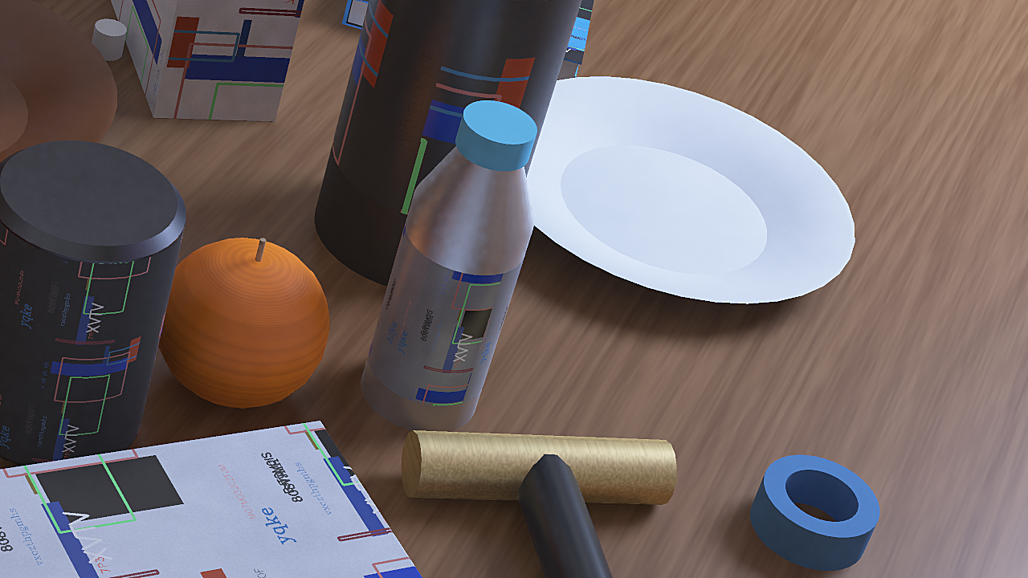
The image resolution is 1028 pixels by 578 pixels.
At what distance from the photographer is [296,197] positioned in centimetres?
117.8

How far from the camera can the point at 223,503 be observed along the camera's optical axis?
0.914 metres

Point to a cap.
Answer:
[109,38]

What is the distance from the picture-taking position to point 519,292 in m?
1.163

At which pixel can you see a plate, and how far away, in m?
[684, 193], 1.258 m

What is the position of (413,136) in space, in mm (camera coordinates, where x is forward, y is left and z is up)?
(1096, 43, 65)

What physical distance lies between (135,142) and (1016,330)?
1.418ft

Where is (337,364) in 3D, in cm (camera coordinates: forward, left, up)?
(108.7, 7.5, -3.2)

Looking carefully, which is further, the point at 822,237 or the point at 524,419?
the point at 822,237

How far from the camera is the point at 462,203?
3.301ft

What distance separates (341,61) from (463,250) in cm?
29.7

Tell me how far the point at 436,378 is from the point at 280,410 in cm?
6.6

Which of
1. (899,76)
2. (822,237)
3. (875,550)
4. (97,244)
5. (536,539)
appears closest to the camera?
(97,244)

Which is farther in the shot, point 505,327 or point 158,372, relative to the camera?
point 505,327

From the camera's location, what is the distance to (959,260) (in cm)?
128.1

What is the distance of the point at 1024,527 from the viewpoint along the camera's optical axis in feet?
3.669

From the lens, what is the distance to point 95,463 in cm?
91.4

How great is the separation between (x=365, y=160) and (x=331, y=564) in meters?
0.261

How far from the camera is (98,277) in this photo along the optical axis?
3.052 feet
